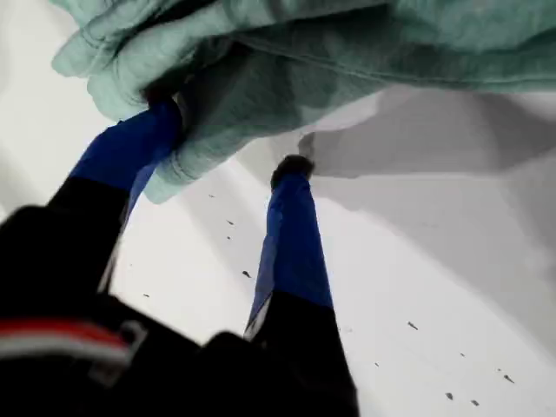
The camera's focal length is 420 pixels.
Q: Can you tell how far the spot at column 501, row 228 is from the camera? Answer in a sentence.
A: It's roughly 14.4 cm from the lens.
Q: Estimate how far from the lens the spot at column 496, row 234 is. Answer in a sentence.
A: That's 14.7 cm.
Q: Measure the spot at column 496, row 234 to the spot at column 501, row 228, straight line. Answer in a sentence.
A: They're about 0.3 cm apart.
